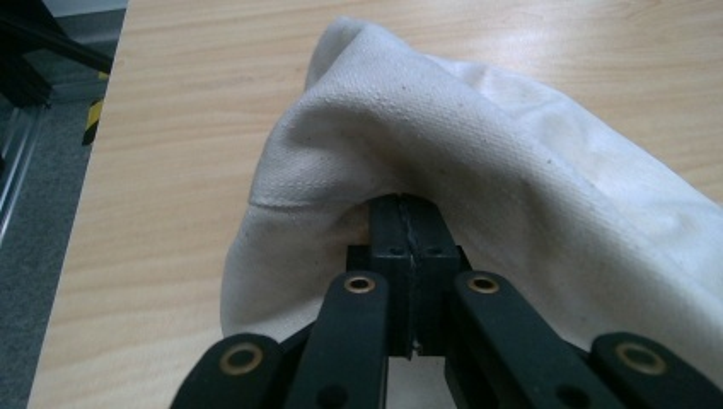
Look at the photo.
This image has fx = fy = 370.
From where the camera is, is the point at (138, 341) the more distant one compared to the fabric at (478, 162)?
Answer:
yes
